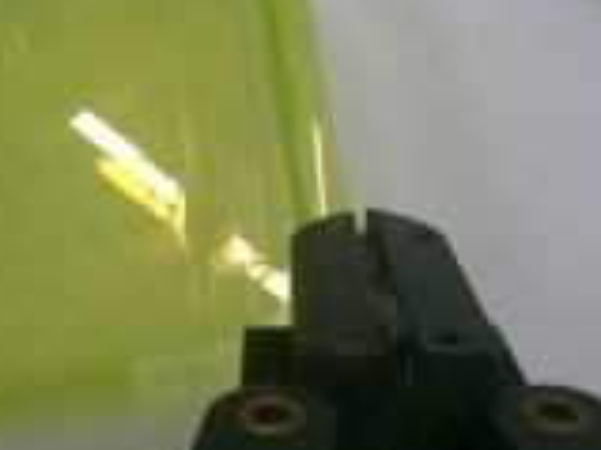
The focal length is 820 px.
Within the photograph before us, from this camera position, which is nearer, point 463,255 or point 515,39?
point 463,255

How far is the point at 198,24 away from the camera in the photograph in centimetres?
22.2

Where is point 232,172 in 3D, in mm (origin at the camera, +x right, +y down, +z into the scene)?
(-17, -13, 198)

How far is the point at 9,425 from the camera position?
17.4 centimetres

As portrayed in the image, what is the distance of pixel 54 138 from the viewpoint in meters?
0.21

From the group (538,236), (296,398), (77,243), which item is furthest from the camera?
(77,243)

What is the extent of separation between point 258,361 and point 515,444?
2.9cm

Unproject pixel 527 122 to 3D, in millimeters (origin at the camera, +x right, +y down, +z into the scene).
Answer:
(51, -23, 186)

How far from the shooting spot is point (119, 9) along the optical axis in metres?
0.23

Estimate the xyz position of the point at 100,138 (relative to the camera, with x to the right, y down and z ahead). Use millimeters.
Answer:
(-51, -22, 208)

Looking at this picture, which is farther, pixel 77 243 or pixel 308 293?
pixel 77 243

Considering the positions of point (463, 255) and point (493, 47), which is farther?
point (493, 47)

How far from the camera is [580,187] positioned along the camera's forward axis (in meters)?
0.18

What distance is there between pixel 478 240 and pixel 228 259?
5.6 centimetres

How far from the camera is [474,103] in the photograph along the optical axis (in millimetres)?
190

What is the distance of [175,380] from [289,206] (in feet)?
0.15

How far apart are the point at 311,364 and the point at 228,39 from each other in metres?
0.15

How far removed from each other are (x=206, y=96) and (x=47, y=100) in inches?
1.71

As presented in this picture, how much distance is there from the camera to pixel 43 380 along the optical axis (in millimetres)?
179

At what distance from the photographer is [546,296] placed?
16.6cm

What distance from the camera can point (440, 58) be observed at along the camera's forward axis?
0.647ft

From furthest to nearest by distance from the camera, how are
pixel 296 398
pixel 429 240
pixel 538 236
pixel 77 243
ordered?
pixel 77 243
pixel 538 236
pixel 429 240
pixel 296 398
